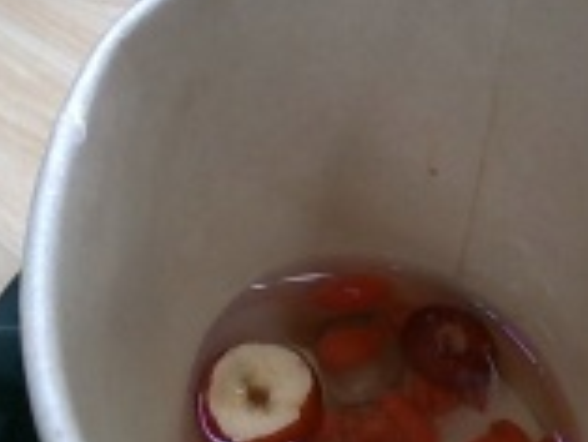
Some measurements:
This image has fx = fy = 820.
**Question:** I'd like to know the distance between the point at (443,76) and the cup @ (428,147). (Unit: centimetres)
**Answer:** 1.5 cm

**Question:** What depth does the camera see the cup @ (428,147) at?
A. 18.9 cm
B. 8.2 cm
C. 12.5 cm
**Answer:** C

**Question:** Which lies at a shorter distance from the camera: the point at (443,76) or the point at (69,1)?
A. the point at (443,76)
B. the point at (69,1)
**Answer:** A

